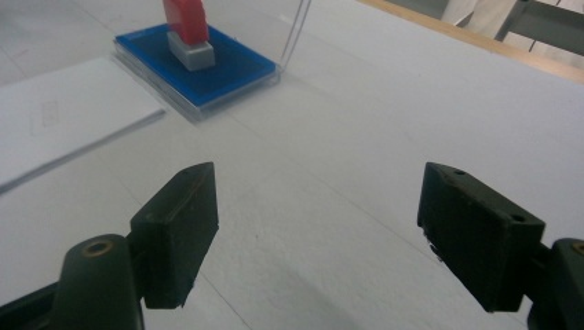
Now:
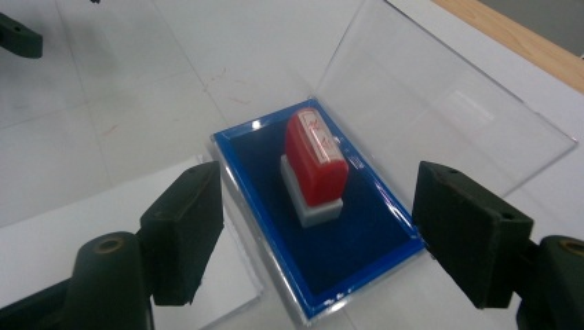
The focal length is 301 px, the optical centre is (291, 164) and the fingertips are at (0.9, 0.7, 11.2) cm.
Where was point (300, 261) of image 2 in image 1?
[189, 84]
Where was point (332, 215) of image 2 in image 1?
[209, 61]
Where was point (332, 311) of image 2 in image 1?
[216, 102]
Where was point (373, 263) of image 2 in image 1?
[241, 79]
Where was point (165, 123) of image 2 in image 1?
[74, 44]
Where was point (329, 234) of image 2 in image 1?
[209, 72]
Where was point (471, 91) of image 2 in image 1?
out of view
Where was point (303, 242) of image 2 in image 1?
[190, 77]
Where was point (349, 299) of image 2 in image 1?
[227, 95]
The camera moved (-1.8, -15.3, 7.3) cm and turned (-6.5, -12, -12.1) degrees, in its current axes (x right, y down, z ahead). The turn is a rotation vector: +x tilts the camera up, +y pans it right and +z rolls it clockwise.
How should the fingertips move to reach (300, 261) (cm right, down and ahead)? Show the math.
Match in image 1: (189, 84)
Lens distortion: small
With the camera's turn undone = (189, 84) rotated by (6.5, 12, 12.1) degrees = (275, 37)
Shift in y = 37 - 261 = -224 px
Pixels from centre = 37 - 164 = -127 px
Depth = (focal length * move down - pixels from centre * move ahead) / shift = (301 * (-15.3) - (-127) * 7.3) / (-224) = (-4605.3 - (-927.1)) / (-224) = -3678.2 / (-224) = 16.4 cm
Right of the camera = (x - centre x) * depth / focal length = (300 - 291) * 16.4 / 301 = 0.5 cm
Down from the camera = (y - centre y) * depth / focal length = (261 - 164) * 16.4 / 301 = 5.3 cm
From the fingertips = (right, down, depth) - fingertips = (0.5, 5.3, 16.4) - (0.9, 0.7, 11.2) = (-0.4, 4.6, 5.2) cm
Would closing now pinch that exact spot? no
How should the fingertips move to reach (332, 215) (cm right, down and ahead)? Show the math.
Match in image 1: (209, 61)
Lens distortion: small
With the camera's turn undone = (209, 61) rotated by (6.5, 12, 12.1) degrees = (298, 16)
Shift in y = 16 - 215 = -199 px
Pixels from centre = 16 - 164 = -148 px
Depth = (focal length * move down - pixels from centre * move ahead) / shift = (301 * (-15.3) - (-148) * 7.3) / (-199) = (-4605.3 - (-1080.4)) / (-199) = -3524.9 / (-199) = 17.7 cm
Right of the camera = (x - centre x) * depth / focal length = (332 - 291) * 17.7 / 301 = 2.4 cm
Down from the camera = (y - centre y) * depth / focal length = (215 - 164) * 17.7 / 301 = 3.0 cm
From the fingertips = (right, down, depth) - fingertips = (2.4, 3.0, 17.7) - (0.9, 0.7, 11.2) = (1.5, 2.3, 6.5) cm
Would closing now pinch that exact spot? no
